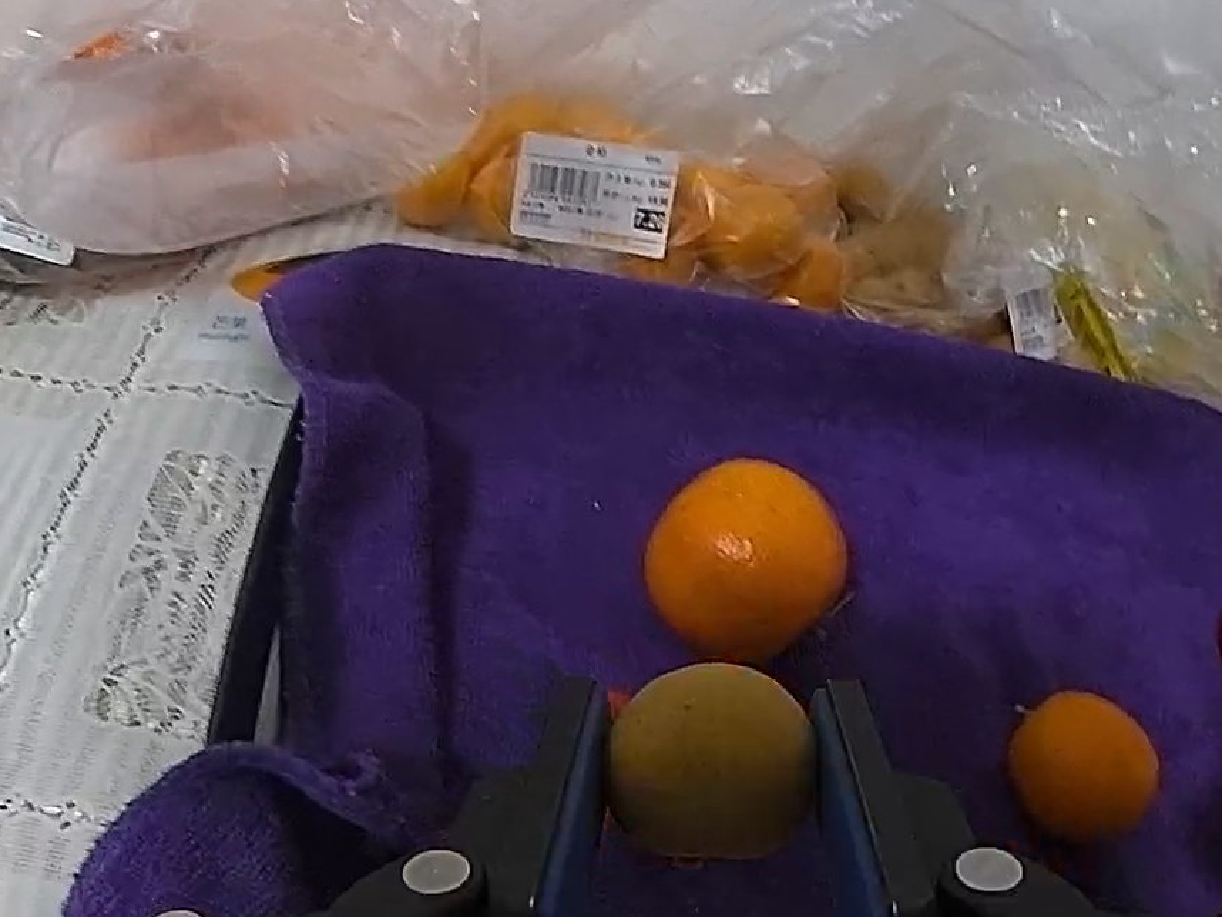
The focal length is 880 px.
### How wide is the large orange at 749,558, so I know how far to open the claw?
Approx. 41 millimeters

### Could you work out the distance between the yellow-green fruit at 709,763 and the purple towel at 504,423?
Approx. 139 millimeters

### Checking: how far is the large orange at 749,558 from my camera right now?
Approx. 170 millimeters

